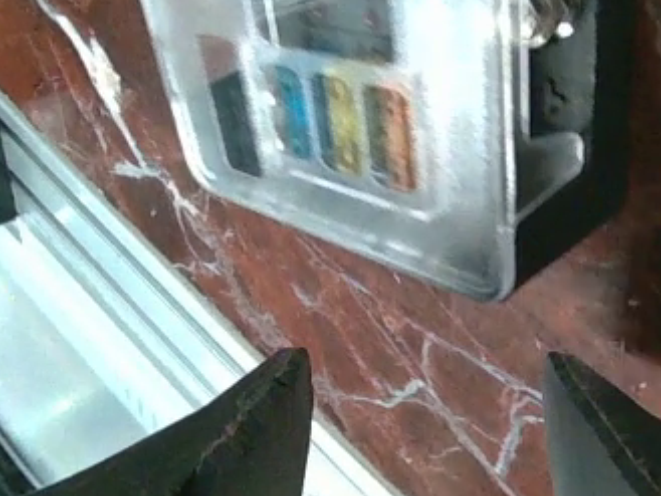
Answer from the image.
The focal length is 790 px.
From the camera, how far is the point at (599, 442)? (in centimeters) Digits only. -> 9.0
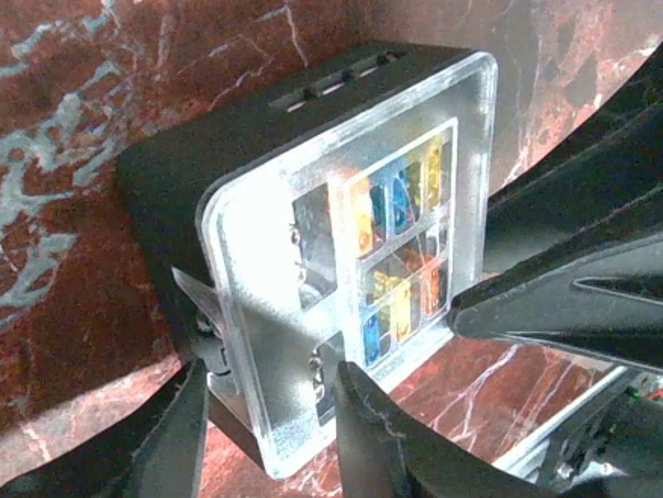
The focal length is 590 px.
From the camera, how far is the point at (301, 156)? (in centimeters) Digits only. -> 11.5
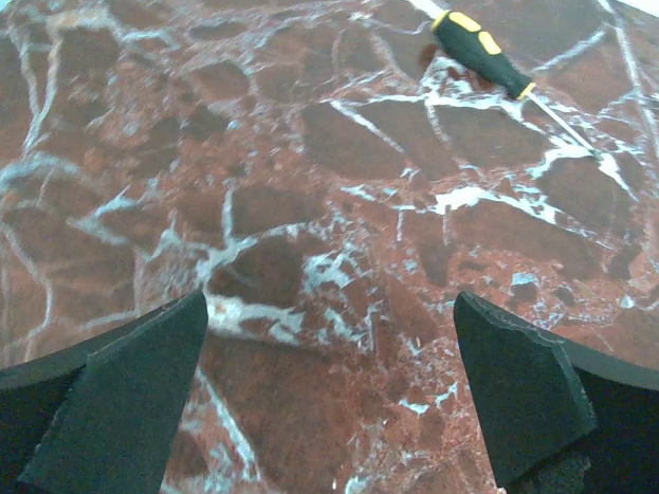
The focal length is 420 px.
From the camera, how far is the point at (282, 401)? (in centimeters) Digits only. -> 19.0
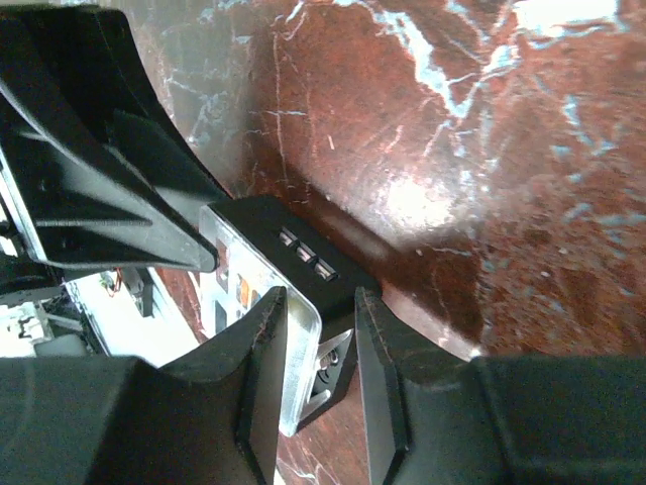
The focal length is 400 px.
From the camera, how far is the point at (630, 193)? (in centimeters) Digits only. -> 9.0
